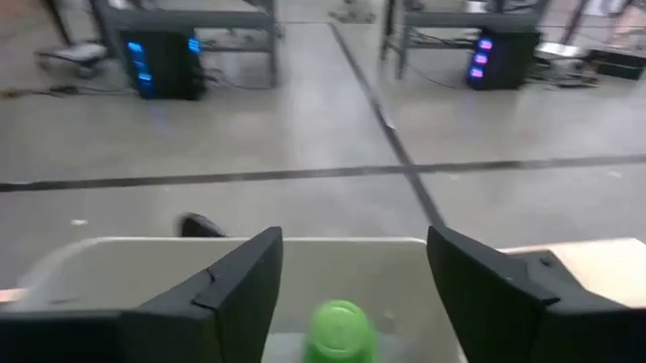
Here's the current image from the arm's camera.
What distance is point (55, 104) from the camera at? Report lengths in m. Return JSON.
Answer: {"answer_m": 2.34}
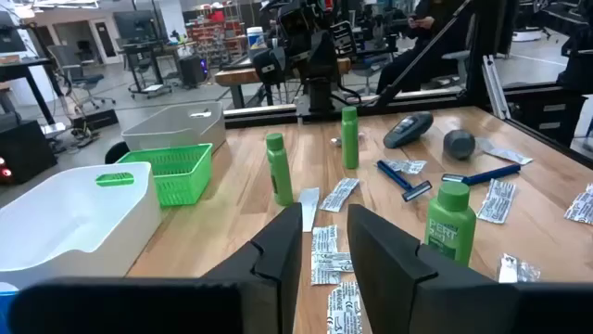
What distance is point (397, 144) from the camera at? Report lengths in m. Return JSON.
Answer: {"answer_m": 0.55}
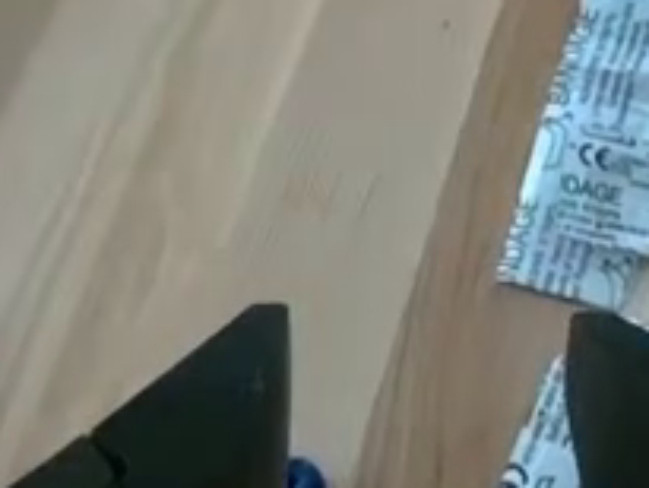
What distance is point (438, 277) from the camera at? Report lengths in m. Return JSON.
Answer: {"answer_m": 0.23}
